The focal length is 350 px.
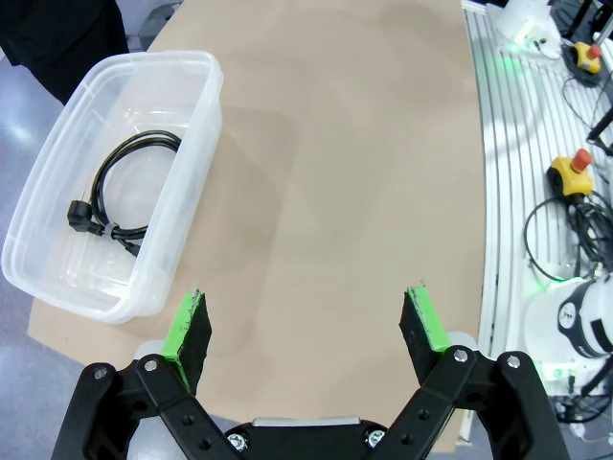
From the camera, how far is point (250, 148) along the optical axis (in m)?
0.462

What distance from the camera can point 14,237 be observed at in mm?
309

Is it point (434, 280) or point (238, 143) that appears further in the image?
point (238, 143)

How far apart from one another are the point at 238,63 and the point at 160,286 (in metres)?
0.380

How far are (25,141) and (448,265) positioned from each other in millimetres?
2346

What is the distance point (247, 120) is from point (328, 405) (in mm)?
391

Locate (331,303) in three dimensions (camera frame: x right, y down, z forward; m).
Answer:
(0.030, 0.077, 0.390)

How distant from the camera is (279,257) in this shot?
410mm

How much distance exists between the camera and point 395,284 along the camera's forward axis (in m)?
0.396

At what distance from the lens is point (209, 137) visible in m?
0.414

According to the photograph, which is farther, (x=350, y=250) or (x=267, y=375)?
(x=350, y=250)

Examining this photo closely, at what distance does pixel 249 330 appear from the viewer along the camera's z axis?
0.382 m

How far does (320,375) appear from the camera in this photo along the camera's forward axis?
0.364 m

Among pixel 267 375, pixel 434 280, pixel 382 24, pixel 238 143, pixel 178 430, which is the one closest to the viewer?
pixel 178 430

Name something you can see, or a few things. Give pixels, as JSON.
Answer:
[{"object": "clear plastic bin", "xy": [192, 163]}]

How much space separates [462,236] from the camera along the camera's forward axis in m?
0.414

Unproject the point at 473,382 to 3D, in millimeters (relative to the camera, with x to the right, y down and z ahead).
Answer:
(52, 46, 93)

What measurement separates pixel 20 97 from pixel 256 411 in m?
2.706
